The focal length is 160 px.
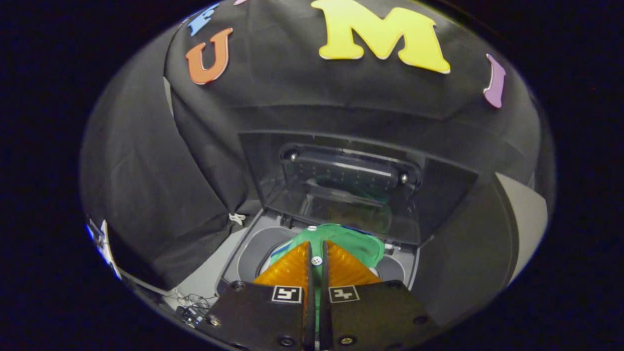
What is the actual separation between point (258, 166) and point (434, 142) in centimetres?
52.9

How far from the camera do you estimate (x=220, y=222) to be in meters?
1.05

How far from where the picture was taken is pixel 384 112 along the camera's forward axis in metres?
0.41

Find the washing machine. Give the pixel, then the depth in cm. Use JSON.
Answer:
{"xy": [244, 248], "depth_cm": 27.2}

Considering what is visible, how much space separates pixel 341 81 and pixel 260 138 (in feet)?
1.08

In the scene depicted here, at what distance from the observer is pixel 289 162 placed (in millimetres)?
240

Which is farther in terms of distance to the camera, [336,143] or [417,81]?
[417,81]

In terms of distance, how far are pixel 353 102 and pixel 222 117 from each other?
55.2 cm

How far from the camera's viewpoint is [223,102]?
530 millimetres

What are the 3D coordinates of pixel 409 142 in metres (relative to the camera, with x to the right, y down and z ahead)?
(0.317, -0.126, 0.449)

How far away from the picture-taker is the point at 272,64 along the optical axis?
379 millimetres

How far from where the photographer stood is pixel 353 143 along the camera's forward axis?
0.19 m

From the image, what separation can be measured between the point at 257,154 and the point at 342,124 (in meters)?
0.34

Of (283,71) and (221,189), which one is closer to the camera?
(283,71)

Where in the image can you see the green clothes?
[360, 246]

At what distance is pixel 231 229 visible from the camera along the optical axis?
115.9cm

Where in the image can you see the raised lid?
(345,186)

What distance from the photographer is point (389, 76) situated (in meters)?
0.32

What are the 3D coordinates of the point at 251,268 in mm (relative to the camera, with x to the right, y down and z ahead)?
(-133, 225, 268)

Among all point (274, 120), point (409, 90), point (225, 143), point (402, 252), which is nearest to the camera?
point (402, 252)
